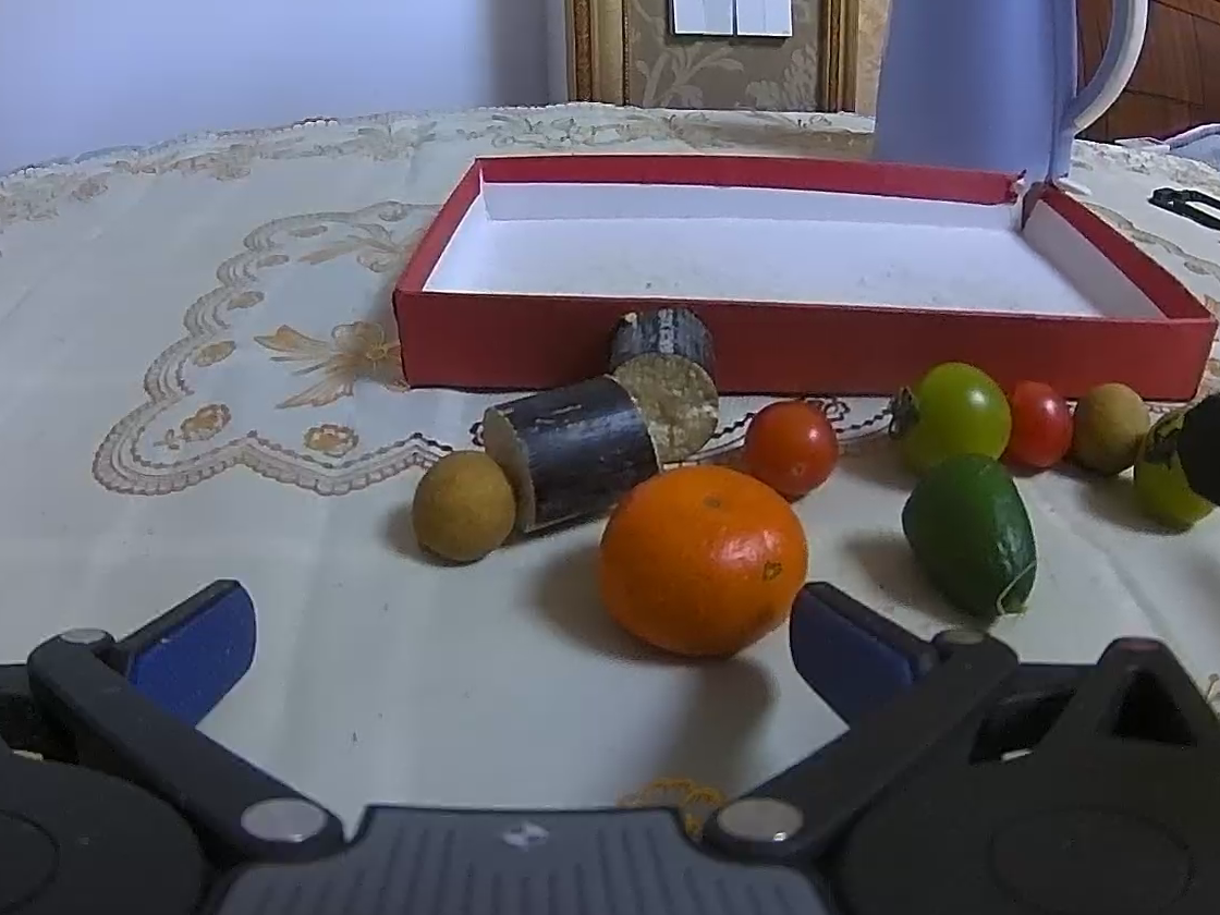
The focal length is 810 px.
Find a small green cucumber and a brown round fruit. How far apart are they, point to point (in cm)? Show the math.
Small green cucumber: at (970, 535), depth ≈ 16.6 cm
Brown round fruit: at (463, 511), depth ≈ 18.9 cm
Difference across the image ≈ 11.7 cm
Depth difference = 18.9 − 16.6 = 2.3 cm
Distance = √(difference across the image² + depth difference²) = √(11.7² + 2.3²) = 11.9 cm
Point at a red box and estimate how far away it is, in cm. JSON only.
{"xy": [807, 345], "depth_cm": 24.8}
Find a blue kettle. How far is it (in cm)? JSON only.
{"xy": [988, 27], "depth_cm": 42.6}
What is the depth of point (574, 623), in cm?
17.8
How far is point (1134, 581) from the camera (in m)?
0.169
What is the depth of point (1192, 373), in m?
0.236
